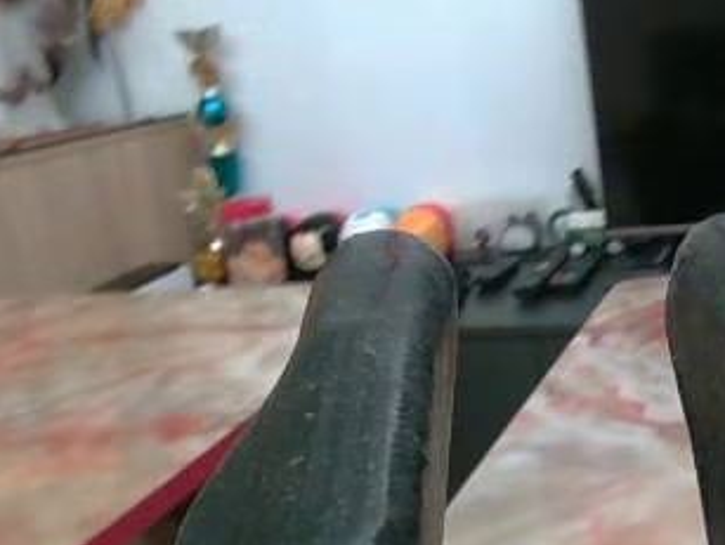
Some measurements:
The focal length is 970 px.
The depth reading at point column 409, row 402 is 3 inches.
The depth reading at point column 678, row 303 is 4 inches.
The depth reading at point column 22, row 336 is 44 inches.
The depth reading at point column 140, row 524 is 25 inches.
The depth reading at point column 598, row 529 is 19 inches.
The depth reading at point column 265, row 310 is 41 inches.
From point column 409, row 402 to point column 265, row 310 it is 38 inches.
